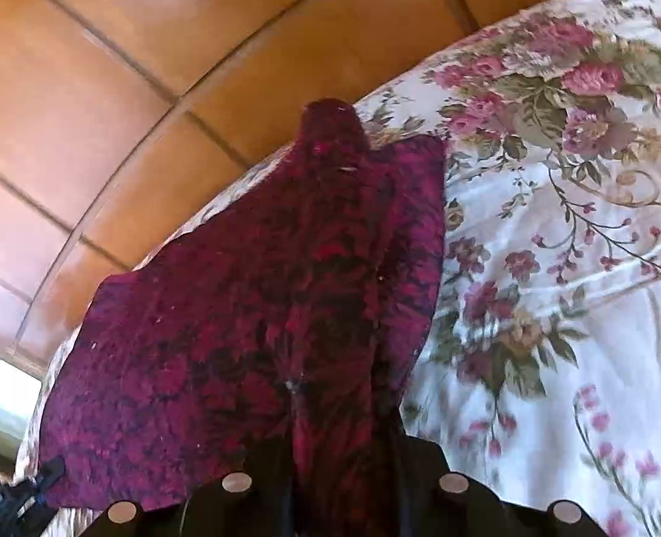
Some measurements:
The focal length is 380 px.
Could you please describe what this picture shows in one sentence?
A dark red and black patterned cloth lies on a white floral fabric beside an orange-brown tiled surface, with parts of a black gripper visible at the bottom edge.

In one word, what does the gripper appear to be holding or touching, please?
Cloth

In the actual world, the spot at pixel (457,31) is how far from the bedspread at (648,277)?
It comes to 417 millimeters.

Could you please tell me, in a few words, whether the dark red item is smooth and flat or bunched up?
Partly bunched up, with raised folds

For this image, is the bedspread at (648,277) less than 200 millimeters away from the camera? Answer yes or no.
yes

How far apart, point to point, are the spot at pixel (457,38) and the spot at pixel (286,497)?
Around 521 millimeters.

